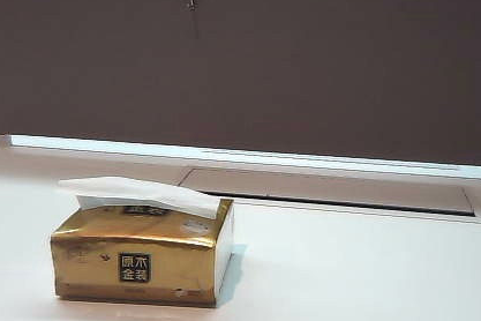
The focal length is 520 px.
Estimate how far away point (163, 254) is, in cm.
42.1
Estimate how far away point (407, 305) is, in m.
0.453
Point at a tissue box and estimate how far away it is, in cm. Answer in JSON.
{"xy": [155, 255], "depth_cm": 42.2}
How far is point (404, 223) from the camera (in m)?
0.607
